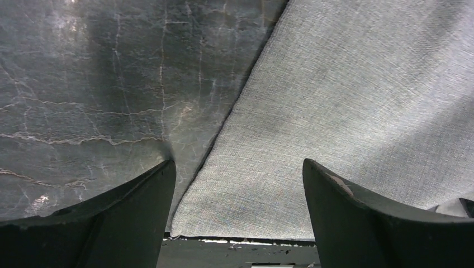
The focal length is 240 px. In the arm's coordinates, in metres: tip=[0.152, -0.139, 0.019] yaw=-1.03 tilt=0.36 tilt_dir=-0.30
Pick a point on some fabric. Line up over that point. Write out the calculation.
Fabric: at (356, 100)
Where the gripper would land: (232, 151)
Error right in the image ≈ 0.086 m
Error up in the image ≈ 0.027 m
Image right, in the arm's axes = (cos(yaw), sin(yaw)) = (cos(-1.03), sin(-1.03)) = (0.515, -0.857)
Image up, in the arm's axes = (-sin(yaw), cos(yaw)) = (0.857, 0.515)
Move = error right × image right + error up × image up = 0.086 × (0.515, -0.857) + 0.027 × (0.857, 0.515) = (0.067, -0.060) m
Target = tip + move = (0.152, -0.139) + (0.067, -0.060) = (0.219, -0.199) m
Length of the move = √(0.067² + (-0.060)²) = 0.090 m
Already lined up (within 0.02 m)? 0.090 ≥ 0.02, so no
